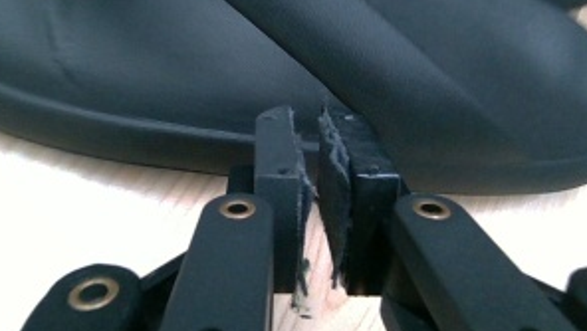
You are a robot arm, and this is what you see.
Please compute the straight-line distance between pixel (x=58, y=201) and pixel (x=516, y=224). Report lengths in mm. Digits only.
166
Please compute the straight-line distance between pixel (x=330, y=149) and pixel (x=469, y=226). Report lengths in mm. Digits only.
30
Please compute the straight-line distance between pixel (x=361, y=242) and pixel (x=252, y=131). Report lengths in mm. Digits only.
52
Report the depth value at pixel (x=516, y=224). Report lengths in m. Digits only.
0.177
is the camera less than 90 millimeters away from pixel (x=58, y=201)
no
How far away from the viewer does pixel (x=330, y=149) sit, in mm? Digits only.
89
